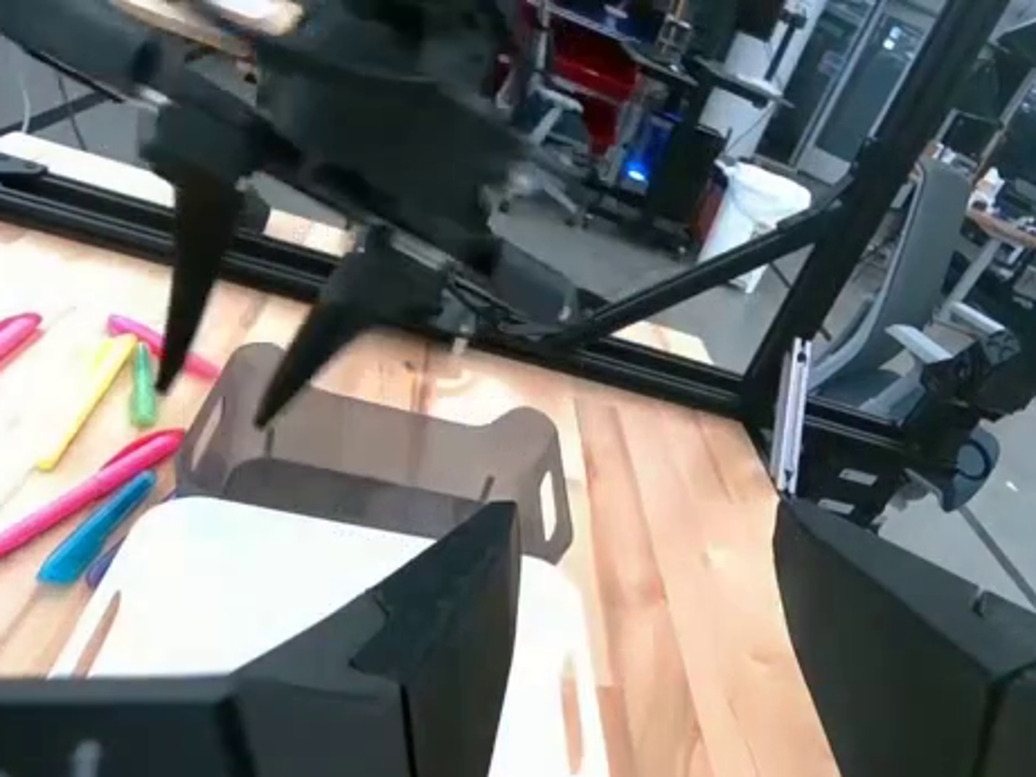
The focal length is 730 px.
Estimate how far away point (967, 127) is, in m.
4.713
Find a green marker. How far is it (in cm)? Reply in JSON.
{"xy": [147, 415], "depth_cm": 45.5}
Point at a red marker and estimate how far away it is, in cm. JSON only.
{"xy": [7, 336], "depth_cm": 46.3}
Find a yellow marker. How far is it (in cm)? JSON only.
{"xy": [113, 352], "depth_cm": 49.4}
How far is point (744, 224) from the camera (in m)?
3.521
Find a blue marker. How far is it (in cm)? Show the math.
Location: (77, 550)
Edges: (48, 582), (155, 476)
Apparent size = √((155 - 48)² + (582 - 476)²) = 151 px
Physical size ≈ 8.1 cm
Depth = focal length × physical size / apparent size = 730 × 8.1 / 151 = 39.2 cm
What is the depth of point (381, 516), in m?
0.458
